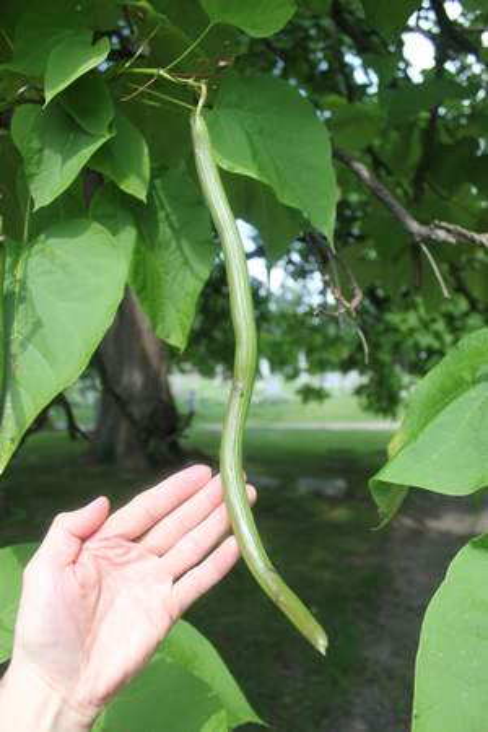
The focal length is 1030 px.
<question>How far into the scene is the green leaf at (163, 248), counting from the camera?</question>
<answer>784 millimeters.</answer>
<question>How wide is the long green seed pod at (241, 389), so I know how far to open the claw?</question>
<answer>13 millimeters.</answer>
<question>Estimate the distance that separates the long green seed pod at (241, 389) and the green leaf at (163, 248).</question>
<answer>162 millimeters.</answer>
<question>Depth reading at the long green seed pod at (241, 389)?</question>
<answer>676 millimeters.</answer>
